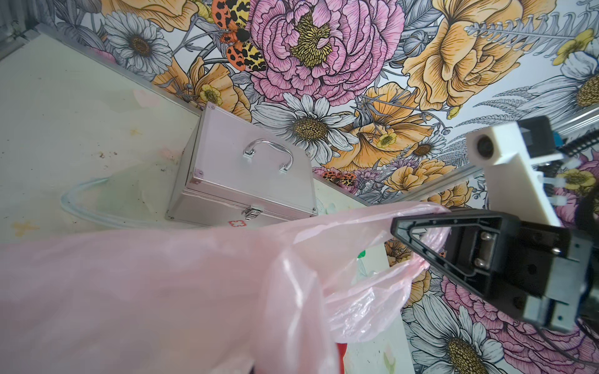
I'd like the distance from the camera to point x=282, y=161. Give it in cm.
43.1
Which one's nearer, point x=244, y=68 or point x=102, y=199?
point x=102, y=199
Give the depth of point x=392, y=102 relative to the camera. Give it in cm.
57.3
Calculate the distance from point x=420, y=155 to point x=168, y=129. Give it in cm.
77.6
Guess how far point x=539, y=140 is from the lens. Give it in cm.
17.0
